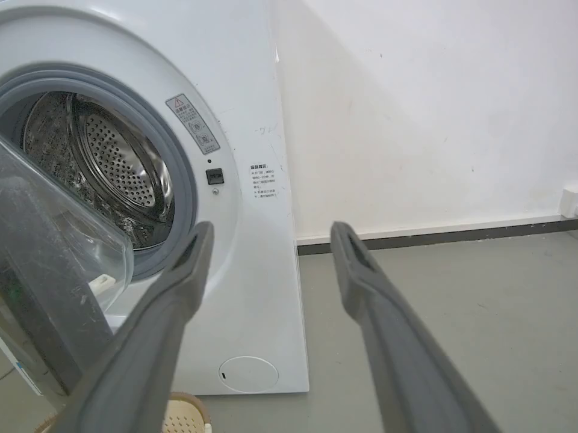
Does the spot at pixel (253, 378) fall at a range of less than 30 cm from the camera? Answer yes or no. no
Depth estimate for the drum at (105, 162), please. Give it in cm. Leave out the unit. 76.3
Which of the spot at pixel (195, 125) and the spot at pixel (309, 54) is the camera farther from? spot at pixel (309, 54)
